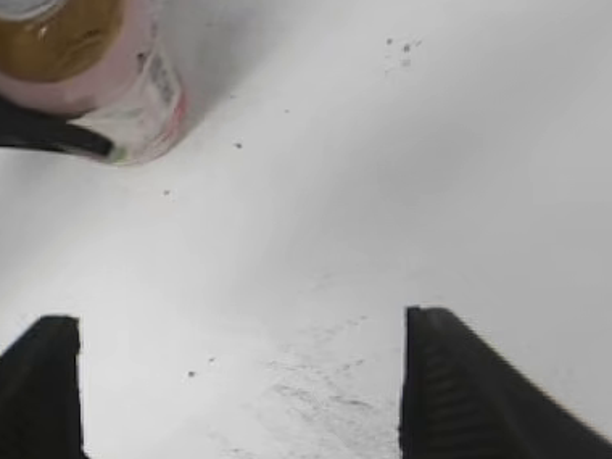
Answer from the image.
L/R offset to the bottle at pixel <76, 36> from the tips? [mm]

left 46 mm

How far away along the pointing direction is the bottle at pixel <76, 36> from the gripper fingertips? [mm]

131 mm

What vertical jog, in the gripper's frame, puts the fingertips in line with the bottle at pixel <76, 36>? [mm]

up 23 mm

